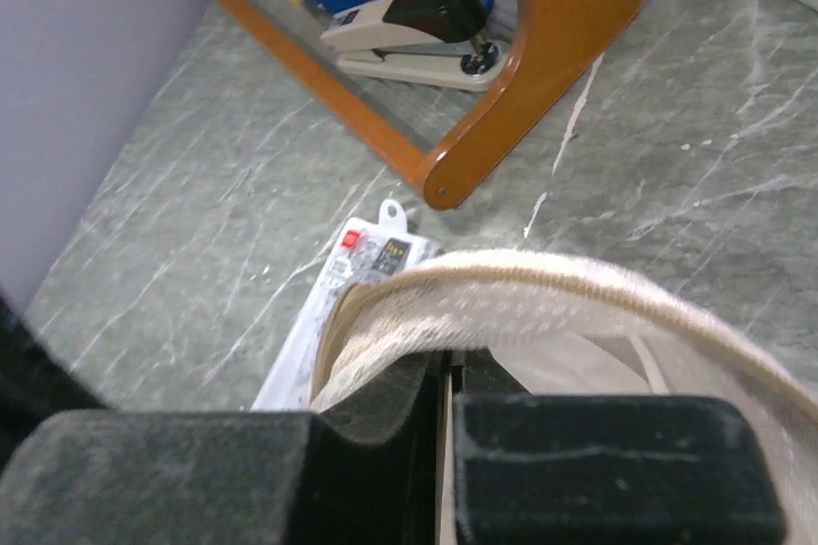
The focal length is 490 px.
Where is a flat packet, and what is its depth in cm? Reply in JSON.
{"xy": [364, 256], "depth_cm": 33.1}
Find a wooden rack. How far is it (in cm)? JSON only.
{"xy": [517, 102], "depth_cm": 29.3}
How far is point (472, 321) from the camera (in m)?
0.115
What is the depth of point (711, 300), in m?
0.235
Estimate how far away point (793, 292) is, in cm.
22.2
